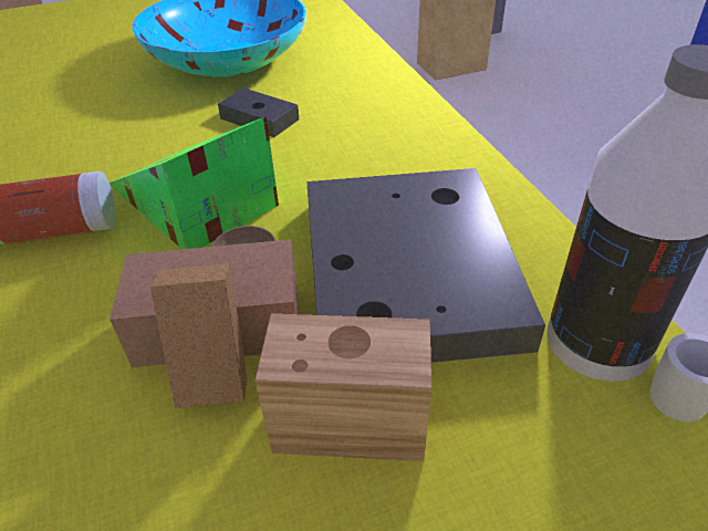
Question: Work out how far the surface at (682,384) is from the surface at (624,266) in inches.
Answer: 3

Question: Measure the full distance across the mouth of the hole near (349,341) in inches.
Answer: 1

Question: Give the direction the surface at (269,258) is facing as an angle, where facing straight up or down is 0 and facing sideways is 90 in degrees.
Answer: 0

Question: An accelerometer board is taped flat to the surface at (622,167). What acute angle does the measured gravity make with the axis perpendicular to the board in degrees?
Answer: 62

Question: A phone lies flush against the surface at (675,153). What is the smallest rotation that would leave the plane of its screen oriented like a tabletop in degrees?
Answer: 61

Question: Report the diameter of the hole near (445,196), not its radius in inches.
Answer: 1

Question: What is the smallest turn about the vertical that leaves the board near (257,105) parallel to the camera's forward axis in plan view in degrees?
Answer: 55

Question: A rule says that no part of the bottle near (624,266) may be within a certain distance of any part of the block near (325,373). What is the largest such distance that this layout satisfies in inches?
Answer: 4

